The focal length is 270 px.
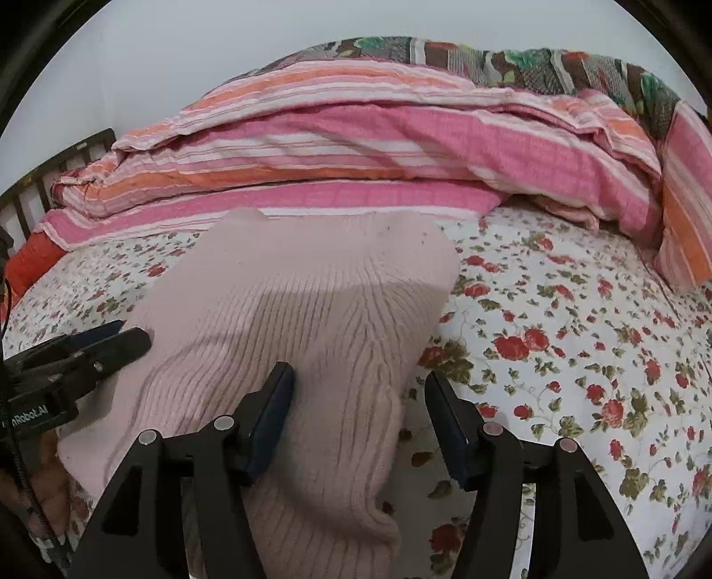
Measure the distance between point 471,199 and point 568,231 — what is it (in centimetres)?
14.8

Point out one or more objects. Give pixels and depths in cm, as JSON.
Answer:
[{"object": "pink ribbed knit garment", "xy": [285, 321], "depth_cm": 13.2}]

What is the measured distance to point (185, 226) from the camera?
1.129ft

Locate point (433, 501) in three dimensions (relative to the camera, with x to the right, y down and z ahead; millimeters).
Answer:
(29, 79, 86)

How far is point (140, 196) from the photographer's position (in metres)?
0.416

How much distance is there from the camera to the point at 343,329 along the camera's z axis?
11.9cm

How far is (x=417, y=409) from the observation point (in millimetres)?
126

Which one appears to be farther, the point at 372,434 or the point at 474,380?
the point at 474,380

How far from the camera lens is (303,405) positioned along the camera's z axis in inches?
3.86

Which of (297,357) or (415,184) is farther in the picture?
(415,184)

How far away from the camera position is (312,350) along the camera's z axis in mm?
117

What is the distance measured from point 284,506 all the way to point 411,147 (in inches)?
13.96

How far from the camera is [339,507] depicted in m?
0.069

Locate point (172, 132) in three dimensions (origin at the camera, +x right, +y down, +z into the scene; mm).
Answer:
(-327, -296, 320)

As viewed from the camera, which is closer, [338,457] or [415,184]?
[338,457]

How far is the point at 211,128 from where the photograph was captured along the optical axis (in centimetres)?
32.5

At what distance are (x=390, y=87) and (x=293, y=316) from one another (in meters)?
0.319

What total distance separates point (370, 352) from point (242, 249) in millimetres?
148
